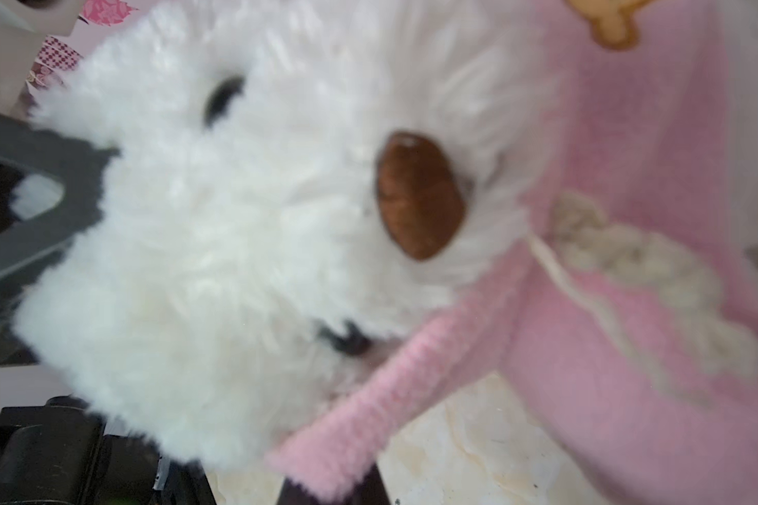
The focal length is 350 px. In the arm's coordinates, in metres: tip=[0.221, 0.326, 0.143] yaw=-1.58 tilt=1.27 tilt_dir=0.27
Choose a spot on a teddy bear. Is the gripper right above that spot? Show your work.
Teddy bear: pixel (460, 166)
Going straight down, the gripper lands at: (328, 436)
Gap right in the image ≈ 0.063 m
Gap up in the image ≈ 0.021 m
Image right, in the arm's axes = (cos(yaw), sin(yaw)) = (cos(-1.58), sin(-1.58)) = (-0.009, -1.000)
Image up, in the arm's axes = (-sin(yaw), cos(yaw)) = (1.000, -0.009)
Move = gap right × image right + gap up × image up = 0.063 × (-0.009, -1.000) + 0.021 × (1.000, -0.009) = (0.020, -0.063) m
New position = tip + move = (0.221, 0.326) + (0.020, -0.063) = (0.241, 0.263) m
Length of the move = √(0.020² + (-0.063)²) = 0.066 m
Lined up (within 0.02 m)? 0.066 ≥ 0.02, so no
